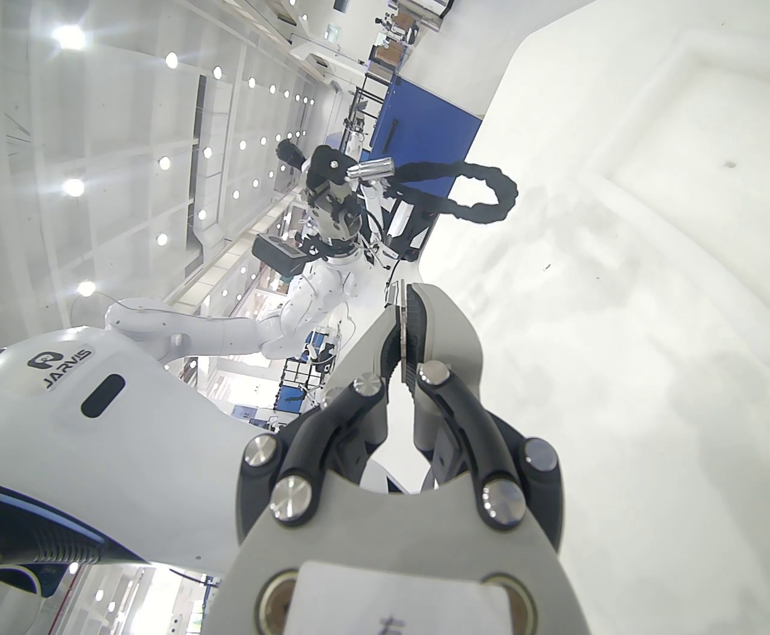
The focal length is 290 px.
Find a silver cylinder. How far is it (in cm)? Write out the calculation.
Pixel: (373, 169)
Edge pixels: (347, 175), (394, 166)
Span in pixels = √((394 - 347)² + (175 - 166)²) = 48 px
Physical span ≈ 5.6 cm
Distance = focal length × physical span / span in pixels = 290 × 5.6 / 48 = 33.8 cm
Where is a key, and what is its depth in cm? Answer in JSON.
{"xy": [402, 312], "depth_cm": 11.9}
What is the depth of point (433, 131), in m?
1.069
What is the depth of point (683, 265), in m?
0.225
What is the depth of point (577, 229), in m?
0.339
